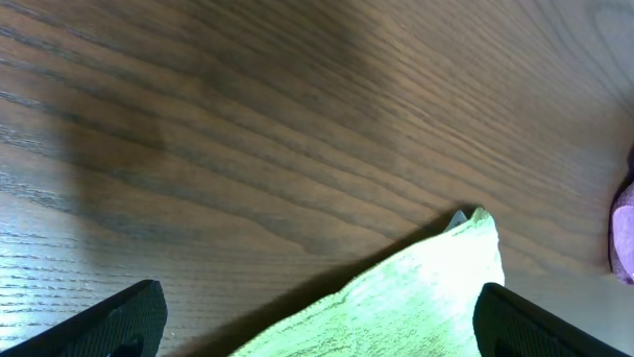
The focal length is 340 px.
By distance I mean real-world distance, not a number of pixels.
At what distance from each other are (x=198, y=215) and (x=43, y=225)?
54 millimetres

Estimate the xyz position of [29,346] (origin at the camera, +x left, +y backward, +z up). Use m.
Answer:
(0.052, -0.060, -0.030)

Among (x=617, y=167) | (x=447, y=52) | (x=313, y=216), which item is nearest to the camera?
(x=313, y=216)

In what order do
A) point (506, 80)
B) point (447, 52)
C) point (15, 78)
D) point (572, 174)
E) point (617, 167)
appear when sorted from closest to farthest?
point (15, 78), point (447, 52), point (506, 80), point (572, 174), point (617, 167)

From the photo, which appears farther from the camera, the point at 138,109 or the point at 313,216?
the point at 313,216

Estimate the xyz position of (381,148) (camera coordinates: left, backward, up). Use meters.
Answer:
(-0.037, -0.196, 0.017)

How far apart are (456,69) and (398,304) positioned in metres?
0.156

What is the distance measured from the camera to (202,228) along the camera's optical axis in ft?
0.487

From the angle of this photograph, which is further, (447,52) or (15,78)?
(447,52)

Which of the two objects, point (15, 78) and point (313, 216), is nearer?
point (15, 78)

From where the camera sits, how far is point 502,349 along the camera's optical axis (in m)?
0.081

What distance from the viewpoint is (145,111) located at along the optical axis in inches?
5.13

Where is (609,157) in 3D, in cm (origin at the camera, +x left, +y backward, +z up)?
(-32.4, -37.2, 2.4)

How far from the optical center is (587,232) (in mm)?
370

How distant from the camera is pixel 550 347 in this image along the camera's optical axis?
0.064 m

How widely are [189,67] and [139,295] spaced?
9.1 centimetres

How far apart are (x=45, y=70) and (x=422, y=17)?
0.609ft

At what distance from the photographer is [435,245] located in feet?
0.728

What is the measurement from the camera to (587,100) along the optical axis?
1.071 feet

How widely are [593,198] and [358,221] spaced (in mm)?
326

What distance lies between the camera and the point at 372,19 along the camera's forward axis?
18.0 cm

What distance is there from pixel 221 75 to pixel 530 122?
25.3 centimetres

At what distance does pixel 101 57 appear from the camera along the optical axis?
12.1 cm
